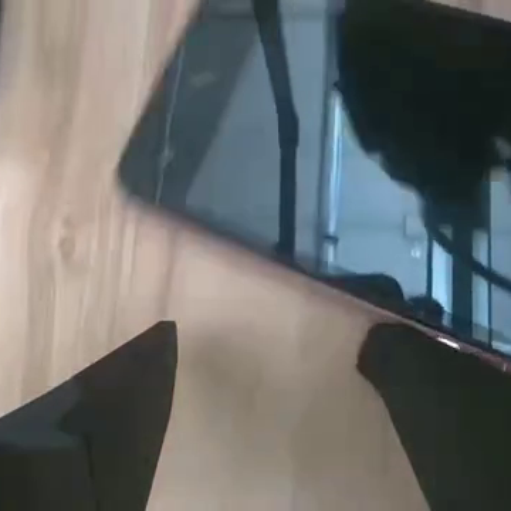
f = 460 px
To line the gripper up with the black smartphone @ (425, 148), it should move 33 mm to the right and 42 mm up.
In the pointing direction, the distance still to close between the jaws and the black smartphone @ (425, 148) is 12 mm.
